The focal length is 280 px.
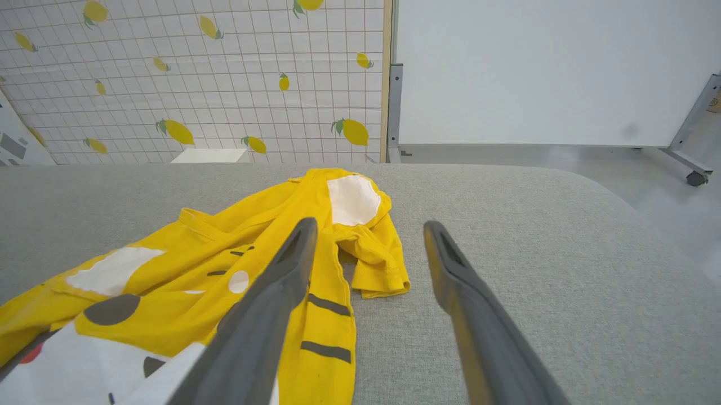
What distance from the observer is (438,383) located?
0.177 meters

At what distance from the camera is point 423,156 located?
116.9cm

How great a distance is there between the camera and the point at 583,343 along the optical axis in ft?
0.646

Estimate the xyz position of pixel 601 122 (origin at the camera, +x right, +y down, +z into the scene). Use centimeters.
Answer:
(93.2, -31.1, 104.1)

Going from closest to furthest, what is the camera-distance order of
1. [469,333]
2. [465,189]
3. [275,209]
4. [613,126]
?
[469,333] → [275,209] → [465,189] → [613,126]

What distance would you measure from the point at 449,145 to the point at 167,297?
3.619ft

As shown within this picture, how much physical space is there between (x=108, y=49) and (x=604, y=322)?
120.2 cm

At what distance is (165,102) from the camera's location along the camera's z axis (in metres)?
0.858

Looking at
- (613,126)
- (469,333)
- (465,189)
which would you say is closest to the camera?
(469,333)

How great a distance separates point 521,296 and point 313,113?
0.788m

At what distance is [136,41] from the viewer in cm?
75.2

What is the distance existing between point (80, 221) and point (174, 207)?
0.104 meters

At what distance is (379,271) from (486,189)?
21.1 centimetres

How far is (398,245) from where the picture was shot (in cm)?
25.9

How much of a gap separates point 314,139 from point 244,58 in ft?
0.999

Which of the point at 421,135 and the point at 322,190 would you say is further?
the point at 421,135

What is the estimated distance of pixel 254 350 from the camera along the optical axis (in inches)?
2.42

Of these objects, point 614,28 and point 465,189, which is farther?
point 614,28

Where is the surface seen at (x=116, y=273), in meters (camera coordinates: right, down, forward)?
(-0.194, 0.056, 0.214)

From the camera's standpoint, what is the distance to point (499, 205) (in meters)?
0.331

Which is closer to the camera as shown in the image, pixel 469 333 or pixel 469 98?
pixel 469 333

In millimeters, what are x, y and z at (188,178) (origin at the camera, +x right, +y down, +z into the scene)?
(-242, -35, 388)

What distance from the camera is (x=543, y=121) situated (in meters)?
1.049
